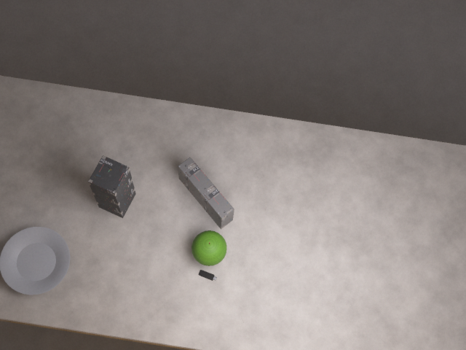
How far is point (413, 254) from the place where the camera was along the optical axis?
70.78 inches

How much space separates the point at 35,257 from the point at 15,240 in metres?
0.061

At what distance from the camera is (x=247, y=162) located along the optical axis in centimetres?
186.4

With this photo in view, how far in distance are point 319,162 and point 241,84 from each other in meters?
0.832

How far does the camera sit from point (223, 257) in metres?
1.732

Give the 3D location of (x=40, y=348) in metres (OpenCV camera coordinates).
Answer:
(-0.589, 0.529, 2.287)

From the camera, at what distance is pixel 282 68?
8.717 ft

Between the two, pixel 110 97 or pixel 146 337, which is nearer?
pixel 146 337

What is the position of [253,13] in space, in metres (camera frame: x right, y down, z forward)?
(0.076, -0.590, 2.733)

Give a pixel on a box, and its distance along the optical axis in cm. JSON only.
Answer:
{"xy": [112, 186], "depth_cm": 163.5}

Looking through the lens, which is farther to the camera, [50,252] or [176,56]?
[176,56]

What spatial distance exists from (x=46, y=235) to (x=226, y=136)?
50.1cm

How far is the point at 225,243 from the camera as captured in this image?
68.21 inches

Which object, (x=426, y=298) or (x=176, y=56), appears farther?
(x=176, y=56)

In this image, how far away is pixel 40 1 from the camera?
2.717 metres

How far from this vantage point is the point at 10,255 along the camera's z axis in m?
1.748

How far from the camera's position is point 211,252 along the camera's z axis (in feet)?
5.596

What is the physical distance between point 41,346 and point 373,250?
1103 mm
